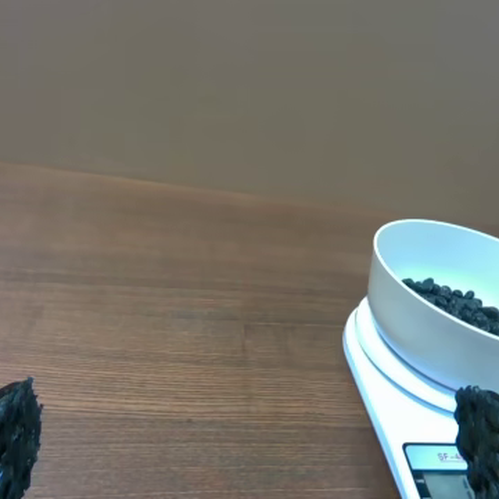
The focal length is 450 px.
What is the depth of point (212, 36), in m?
0.52
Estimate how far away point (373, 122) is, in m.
0.59
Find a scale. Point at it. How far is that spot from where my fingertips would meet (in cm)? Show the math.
Where the fingertips would meet: at (254, 409), depth ~ 9.5 cm
Scale: at (410, 402), depth ~ 30.7 cm
Forward = object depth - fingertip depth = 30.7 - 9.5 = 21.2 cm
Right of the fingertips ~ 10.5 cm
Down from the fingertips ~ 7.0 cm
Straight-line distance = sqrt(forward**2 + right**2 + down**2) = sqrt(21.2**2 + 10.5**2 + 7.0**2) = 24.7 cm
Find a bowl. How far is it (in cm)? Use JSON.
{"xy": [426, 248], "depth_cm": 39.8}
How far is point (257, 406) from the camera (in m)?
0.31
